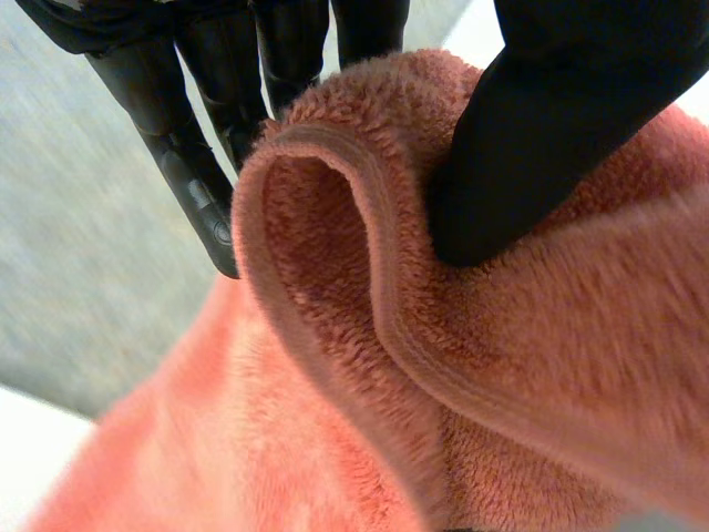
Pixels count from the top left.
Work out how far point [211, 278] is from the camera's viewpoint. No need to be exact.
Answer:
About 22 inches.
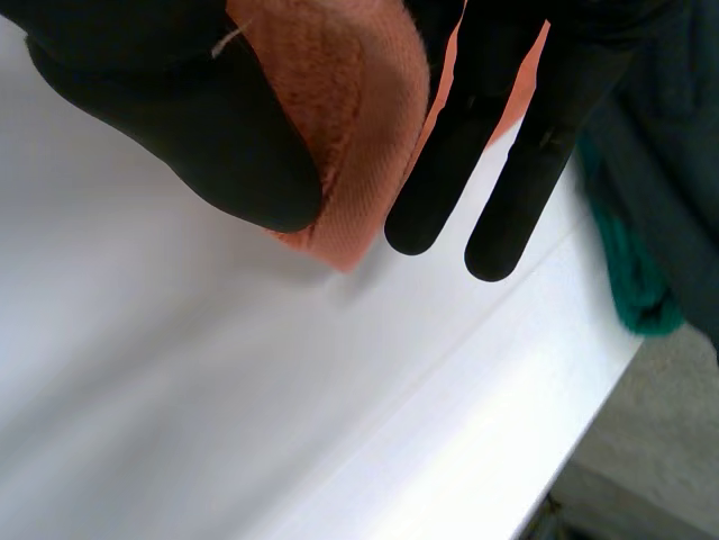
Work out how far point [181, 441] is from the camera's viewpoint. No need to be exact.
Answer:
About 6 inches.
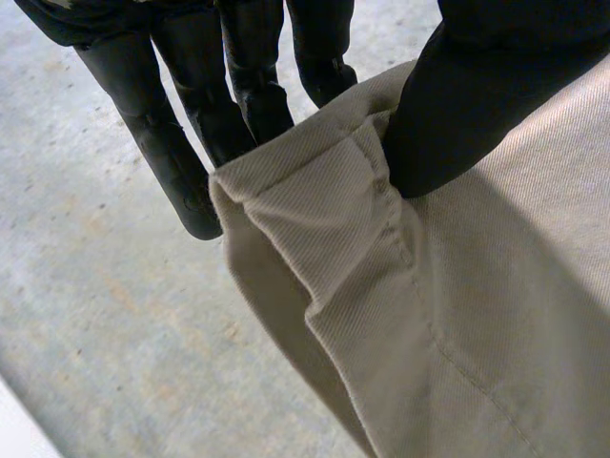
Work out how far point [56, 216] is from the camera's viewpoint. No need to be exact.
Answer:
About 27 inches.
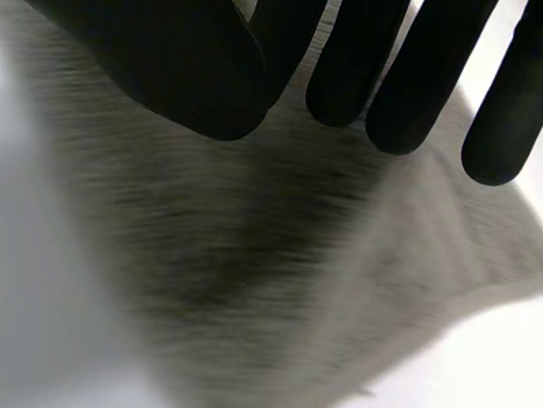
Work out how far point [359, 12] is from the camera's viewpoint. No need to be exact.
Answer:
About 5 inches.
